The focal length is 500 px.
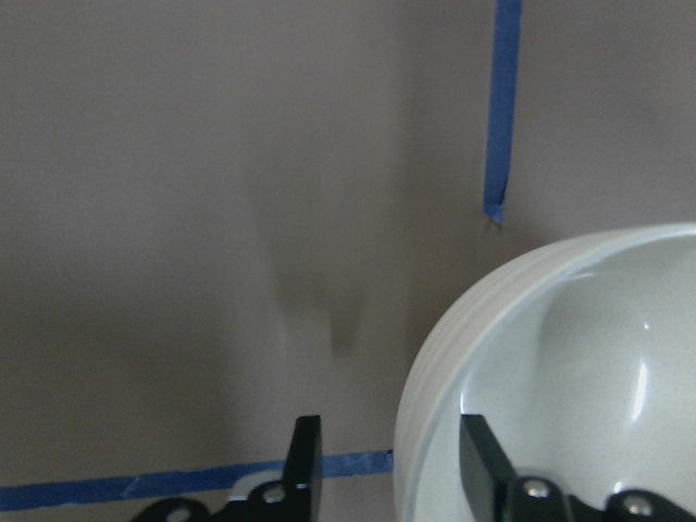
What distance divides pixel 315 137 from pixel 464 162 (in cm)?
5.6

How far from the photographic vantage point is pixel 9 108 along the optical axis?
0.513ft

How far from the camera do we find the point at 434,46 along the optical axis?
0.177 meters

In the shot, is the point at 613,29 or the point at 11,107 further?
the point at 613,29

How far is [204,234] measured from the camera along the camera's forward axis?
0.175 meters

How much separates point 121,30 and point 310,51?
60 mm

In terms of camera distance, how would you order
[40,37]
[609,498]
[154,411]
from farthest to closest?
[154,411] → [40,37] → [609,498]

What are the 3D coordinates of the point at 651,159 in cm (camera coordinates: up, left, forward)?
(4.2, -12.1, 20.2)

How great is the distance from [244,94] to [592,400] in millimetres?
187

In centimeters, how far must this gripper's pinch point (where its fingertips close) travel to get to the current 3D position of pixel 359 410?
4.0

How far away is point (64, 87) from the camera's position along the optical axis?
0.519 feet

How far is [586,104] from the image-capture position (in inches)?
7.57

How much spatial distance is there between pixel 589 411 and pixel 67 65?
0.776 ft

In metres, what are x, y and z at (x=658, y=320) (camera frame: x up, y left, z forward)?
(-0.023, -0.125, 0.204)

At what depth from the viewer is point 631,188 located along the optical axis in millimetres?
203

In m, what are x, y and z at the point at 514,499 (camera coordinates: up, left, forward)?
(-0.050, -0.035, 0.107)

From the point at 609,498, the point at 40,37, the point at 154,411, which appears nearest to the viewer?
the point at 609,498

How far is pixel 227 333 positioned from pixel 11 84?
0.105 metres

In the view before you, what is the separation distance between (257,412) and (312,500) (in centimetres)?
7.7

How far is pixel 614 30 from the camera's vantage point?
189mm

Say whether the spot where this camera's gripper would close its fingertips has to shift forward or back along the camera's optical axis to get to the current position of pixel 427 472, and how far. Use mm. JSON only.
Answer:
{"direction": "forward", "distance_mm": 29}

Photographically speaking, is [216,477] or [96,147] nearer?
[96,147]

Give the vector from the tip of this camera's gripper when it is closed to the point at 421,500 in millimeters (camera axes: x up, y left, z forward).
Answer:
(-30, -13, 25)

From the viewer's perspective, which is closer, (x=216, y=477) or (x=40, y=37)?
(x=40, y=37)

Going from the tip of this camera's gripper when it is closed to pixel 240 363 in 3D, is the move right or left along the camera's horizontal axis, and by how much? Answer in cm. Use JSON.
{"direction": "left", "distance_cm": 5.3}

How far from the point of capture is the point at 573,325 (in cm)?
20.8

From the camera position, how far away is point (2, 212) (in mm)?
162
